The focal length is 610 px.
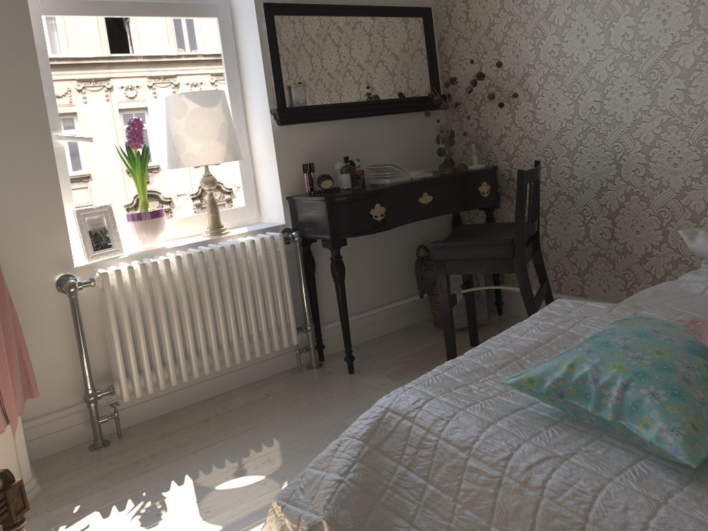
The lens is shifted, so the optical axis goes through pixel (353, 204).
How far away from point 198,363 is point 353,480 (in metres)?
1.52

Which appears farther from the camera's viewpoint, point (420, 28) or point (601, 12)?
point (420, 28)

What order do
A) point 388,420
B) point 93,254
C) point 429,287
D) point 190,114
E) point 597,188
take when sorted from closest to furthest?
point 388,420, point 93,254, point 190,114, point 597,188, point 429,287

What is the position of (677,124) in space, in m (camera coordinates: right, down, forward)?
(1.30, -0.32, 2.46)

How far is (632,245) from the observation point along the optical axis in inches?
107

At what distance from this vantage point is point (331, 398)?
2540mm

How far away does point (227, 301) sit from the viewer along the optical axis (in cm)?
260

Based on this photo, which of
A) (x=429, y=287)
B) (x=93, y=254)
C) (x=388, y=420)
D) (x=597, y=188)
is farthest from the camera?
(x=429, y=287)

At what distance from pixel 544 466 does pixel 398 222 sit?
74.2 inches

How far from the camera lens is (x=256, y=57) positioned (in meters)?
2.90

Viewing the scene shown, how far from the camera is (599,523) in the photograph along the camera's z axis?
2.83 ft

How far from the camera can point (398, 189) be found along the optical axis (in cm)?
284

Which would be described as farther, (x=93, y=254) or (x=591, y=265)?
(x=591, y=265)

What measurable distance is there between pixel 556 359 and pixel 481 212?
2.34 metres

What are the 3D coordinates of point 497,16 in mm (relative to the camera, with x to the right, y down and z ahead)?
(731, -957, 3107)

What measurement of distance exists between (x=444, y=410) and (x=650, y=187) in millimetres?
1834

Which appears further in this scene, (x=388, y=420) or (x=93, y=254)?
(x=93, y=254)

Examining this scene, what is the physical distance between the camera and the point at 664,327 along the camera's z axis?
113 centimetres

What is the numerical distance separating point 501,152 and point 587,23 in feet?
2.57

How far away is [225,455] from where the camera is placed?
2.17m

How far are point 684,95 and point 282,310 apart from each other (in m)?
1.90

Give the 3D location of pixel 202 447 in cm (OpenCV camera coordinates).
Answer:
(-56, 90, 225)

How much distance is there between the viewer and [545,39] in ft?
9.52
